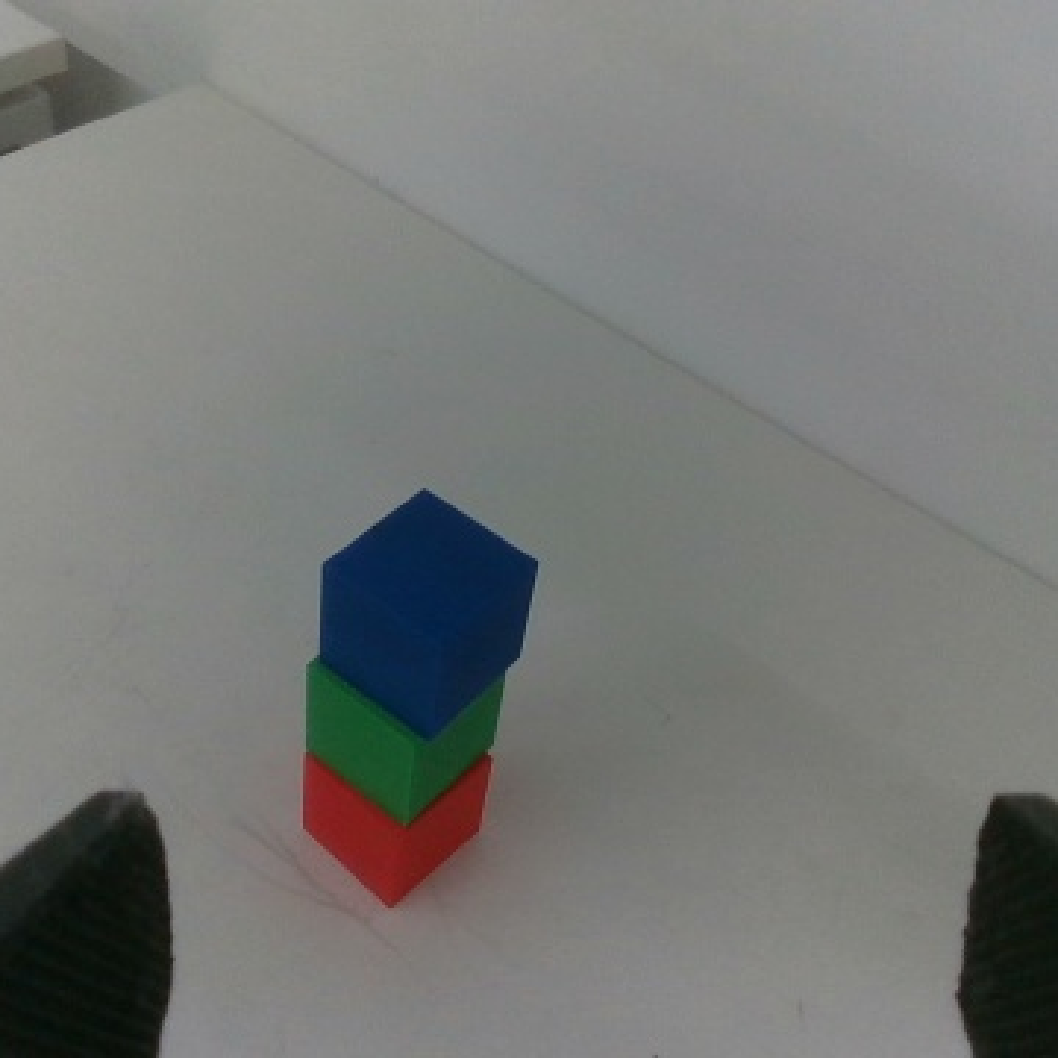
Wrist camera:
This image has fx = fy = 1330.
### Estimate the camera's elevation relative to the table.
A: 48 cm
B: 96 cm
A

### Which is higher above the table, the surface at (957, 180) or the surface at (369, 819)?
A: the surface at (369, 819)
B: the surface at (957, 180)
B

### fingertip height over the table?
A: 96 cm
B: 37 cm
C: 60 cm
B

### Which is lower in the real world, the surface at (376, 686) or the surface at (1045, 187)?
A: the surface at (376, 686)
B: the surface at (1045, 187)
A

